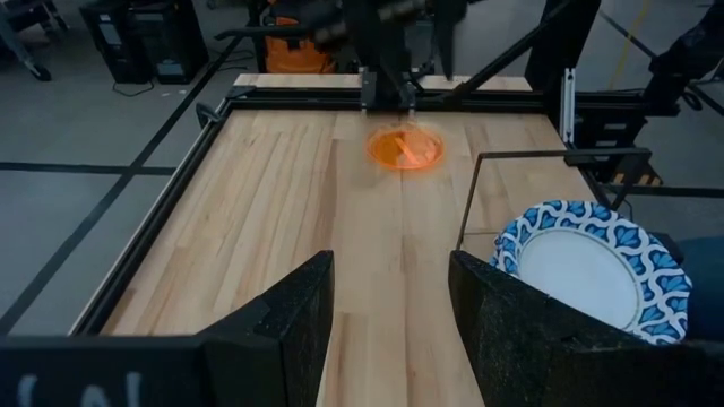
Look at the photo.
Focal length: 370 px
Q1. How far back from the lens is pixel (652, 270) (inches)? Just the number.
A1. 15.7

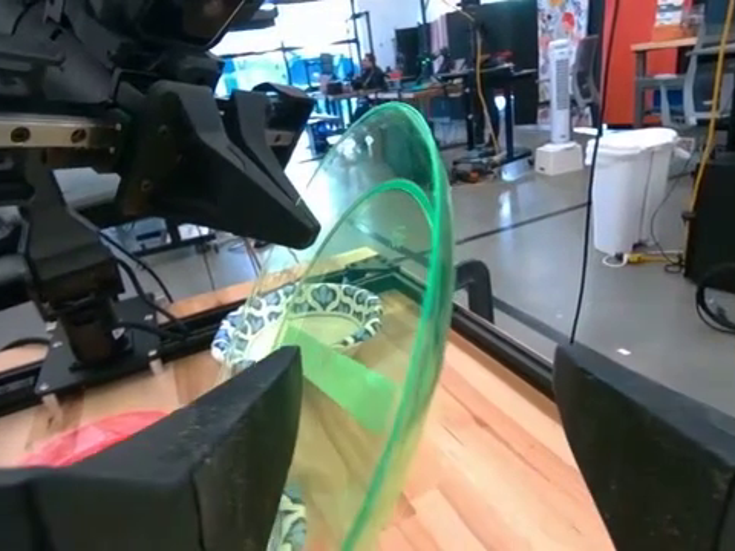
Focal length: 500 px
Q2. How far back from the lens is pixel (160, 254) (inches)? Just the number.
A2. 139.2

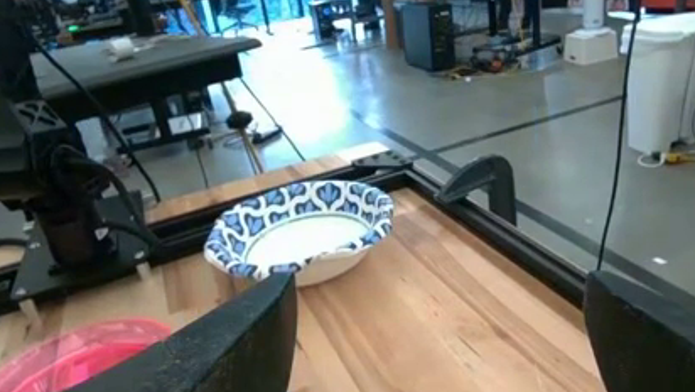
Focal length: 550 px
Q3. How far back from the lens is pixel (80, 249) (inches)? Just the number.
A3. 22.2

